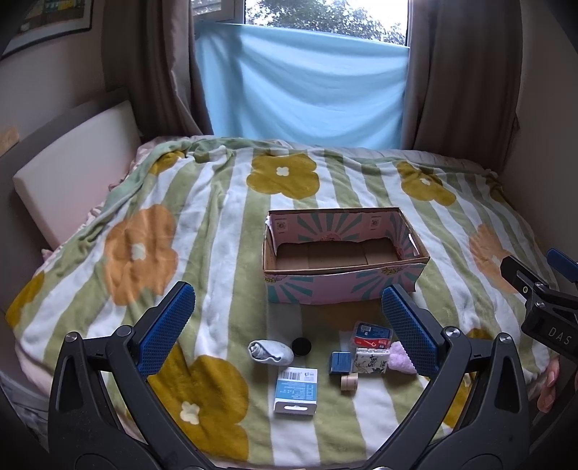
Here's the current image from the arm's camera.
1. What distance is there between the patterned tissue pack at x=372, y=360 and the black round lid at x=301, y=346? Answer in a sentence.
I'd say 136 millimetres.
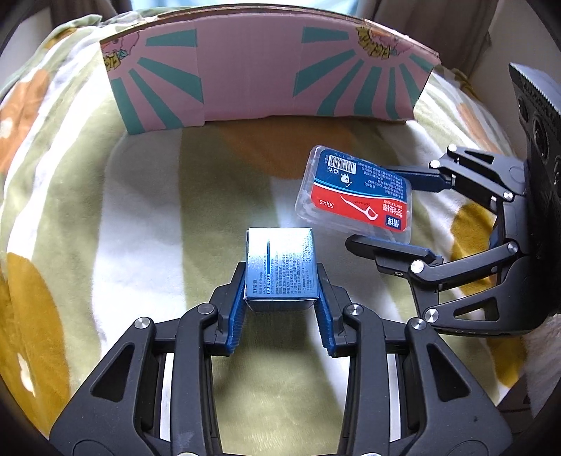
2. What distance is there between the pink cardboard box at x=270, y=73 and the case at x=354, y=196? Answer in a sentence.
I'd say 118 millimetres.
